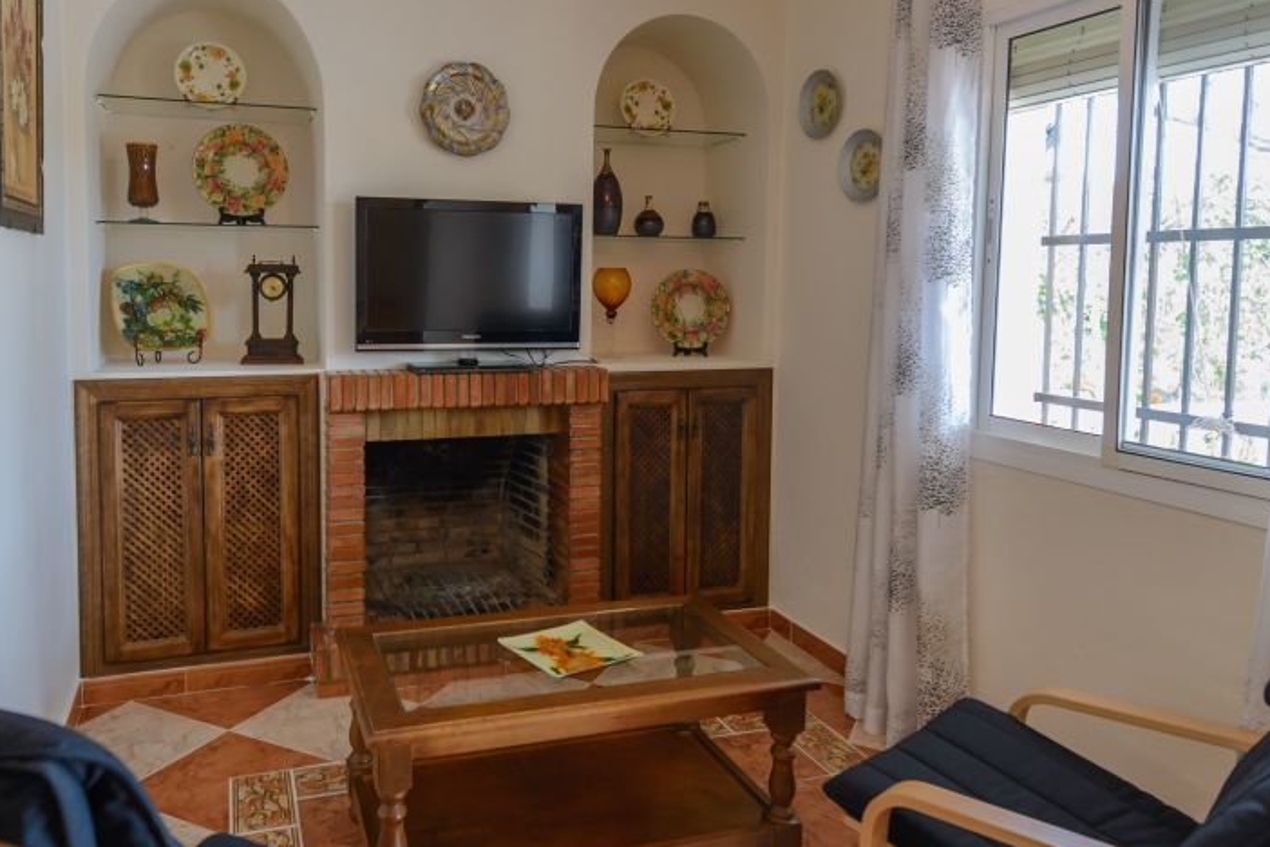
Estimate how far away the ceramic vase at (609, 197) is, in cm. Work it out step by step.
Edges: (607, 149), (607, 236)
Real span ≈ 34.2 cm
Span in pixels = 236 - 149 = 87 px
Focal length ≈ 900 px
Distance = focal length · real span / span in pixels = 900 · 34.2 / 87 = 353.8 cm
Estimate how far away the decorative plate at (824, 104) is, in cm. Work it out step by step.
Edges: (821, 68), (821, 140)
Real span ≈ 25.9 cm
Span in pixels = 140 - 68 = 72 px
Distance = focal length · real span / span in pixels = 900 · 25.9 / 72 = 323.8 cm
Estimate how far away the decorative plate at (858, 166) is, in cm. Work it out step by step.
Edges: (862, 128), (857, 203)
Real span ≈ 25.5 cm
Span in pixels = √((862 - 857)² + (203 - 128)²) = 75 px
Distance = focal length · real span / span in pixels = 900 · 25.5 / 75 = 306.0 cm
